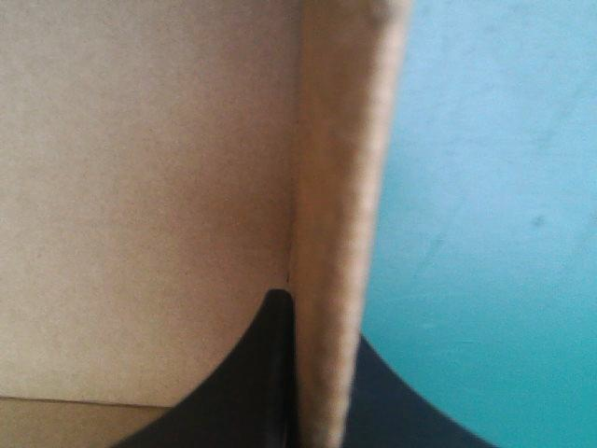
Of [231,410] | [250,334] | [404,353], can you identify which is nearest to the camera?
[231,410]

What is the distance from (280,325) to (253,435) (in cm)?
3.7

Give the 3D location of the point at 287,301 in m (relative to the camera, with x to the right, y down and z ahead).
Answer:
(-0.002, 0.024, 0.110)

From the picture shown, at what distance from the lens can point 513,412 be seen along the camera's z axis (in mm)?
188

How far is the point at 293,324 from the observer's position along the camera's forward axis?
0.355 ft

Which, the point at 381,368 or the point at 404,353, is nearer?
the point at 381,368

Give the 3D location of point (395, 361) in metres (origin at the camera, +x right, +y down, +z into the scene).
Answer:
(0.037, 0.061, 0.178)

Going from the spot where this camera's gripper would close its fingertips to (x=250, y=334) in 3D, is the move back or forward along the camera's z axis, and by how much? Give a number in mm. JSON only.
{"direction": "back", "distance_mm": 28}

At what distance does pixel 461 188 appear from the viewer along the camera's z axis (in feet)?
0.515

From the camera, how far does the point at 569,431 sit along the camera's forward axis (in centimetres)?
19.2

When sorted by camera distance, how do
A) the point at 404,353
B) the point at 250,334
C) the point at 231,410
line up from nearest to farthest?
the point at 231,410 → the point at 250,334 → the point at 404,353

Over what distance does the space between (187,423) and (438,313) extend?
12.8 centimetres

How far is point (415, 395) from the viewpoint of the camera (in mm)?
75

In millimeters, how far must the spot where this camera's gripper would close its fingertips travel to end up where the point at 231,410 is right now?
55

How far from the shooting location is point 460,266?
0.166m

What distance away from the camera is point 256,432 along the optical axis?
62mm

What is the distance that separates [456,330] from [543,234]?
47 millimetres

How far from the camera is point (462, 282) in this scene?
168 millimetres

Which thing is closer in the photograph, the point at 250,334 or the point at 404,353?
the point at 250,334

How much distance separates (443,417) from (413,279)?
102mm

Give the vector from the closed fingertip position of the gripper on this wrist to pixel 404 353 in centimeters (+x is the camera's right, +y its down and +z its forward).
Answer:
(4.0, 2.6, 5.5)

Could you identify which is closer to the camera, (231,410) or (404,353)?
(231,410)

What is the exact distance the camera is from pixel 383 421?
66 mm

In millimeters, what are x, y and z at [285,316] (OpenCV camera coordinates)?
(-3, 25, 102)
